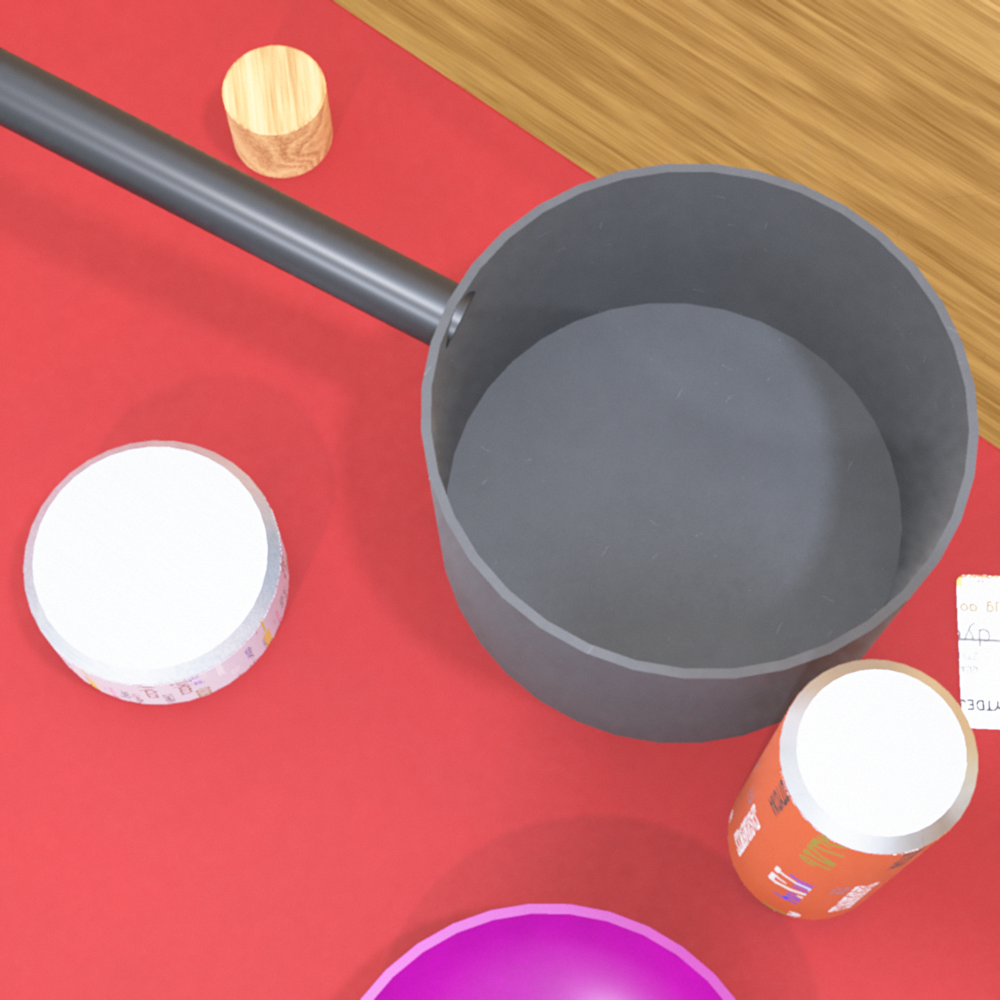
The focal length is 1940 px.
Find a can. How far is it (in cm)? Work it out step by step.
Location: (851, 788)
Edges: (780, 723), (915, 857)
Size in pixels = sqrt((915 - 780)^2 + (857 - 723)^2) = 190 px
Actual size ≈ 5.0 cm
Distance from the camera = focal length * actual size / size in pixels = 1940 * 5.0 / 190 = 51.1 cm
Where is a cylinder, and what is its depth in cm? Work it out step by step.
Location: (278, 111)
Edges: (263, 47), (295, 175)
Size in pixels = sqrt((295 - 263)^2 + (175 - 47)^2) = 132 px
Actual size ≈ 4.8 cm
Distance from the camera = focal length * actual size / size in pixels = 1940 * 4.8 / 132 = 70.5 cm
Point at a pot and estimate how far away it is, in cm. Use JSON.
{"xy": [634, 416], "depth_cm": 68.9}
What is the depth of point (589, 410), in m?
0.690
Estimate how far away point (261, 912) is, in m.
0.633
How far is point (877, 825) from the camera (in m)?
0.509
